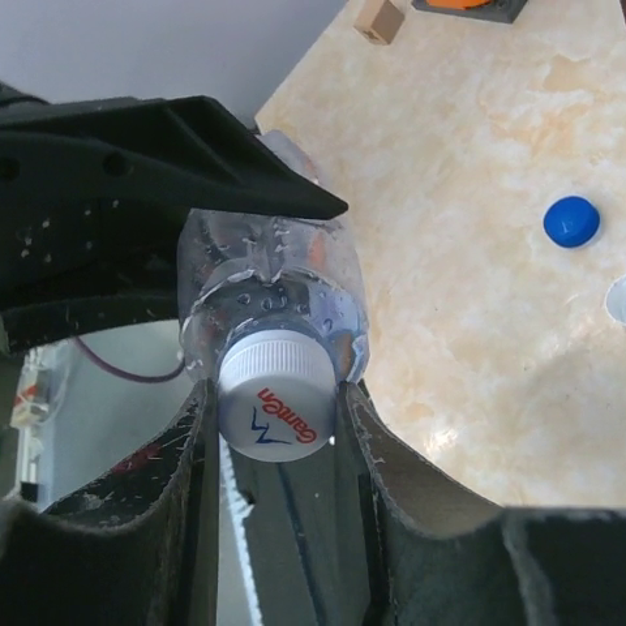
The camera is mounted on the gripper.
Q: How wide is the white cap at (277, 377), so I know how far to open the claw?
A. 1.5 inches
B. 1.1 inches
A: B
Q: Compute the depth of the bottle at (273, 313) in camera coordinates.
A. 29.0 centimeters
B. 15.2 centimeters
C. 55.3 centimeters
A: B
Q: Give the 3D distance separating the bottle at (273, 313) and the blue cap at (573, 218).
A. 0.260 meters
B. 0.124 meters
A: A
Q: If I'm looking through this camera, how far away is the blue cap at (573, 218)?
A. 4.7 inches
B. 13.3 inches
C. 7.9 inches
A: B
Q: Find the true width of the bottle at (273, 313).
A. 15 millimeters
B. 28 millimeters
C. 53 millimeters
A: C
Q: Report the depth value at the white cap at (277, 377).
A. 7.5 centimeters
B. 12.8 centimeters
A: B
